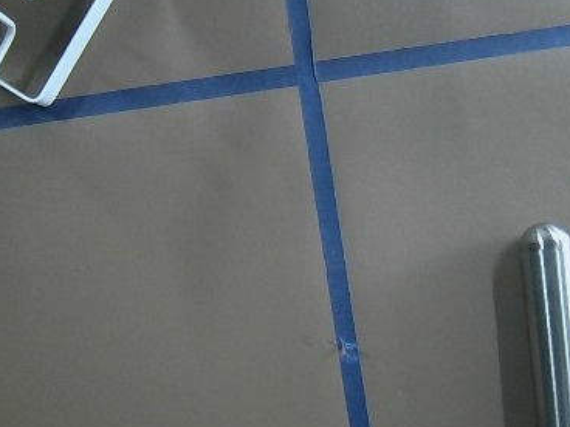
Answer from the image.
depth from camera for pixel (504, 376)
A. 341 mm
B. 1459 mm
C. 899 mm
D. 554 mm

A

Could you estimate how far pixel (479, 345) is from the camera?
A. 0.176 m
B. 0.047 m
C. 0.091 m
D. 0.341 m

D

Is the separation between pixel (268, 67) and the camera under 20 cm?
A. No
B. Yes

A

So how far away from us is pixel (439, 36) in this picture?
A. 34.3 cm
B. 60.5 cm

A

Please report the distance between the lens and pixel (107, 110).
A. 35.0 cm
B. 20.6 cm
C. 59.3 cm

A

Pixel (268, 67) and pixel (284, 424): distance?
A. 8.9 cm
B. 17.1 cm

B

